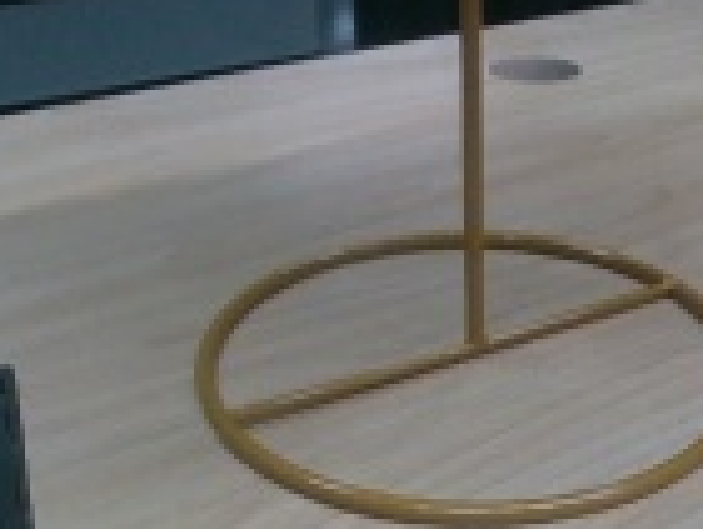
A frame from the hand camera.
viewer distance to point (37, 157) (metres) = 0.490
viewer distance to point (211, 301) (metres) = 0.355
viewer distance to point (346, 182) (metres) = 0.449
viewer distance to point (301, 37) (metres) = 1.991
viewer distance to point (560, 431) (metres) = 0.277
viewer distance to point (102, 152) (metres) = 0.492
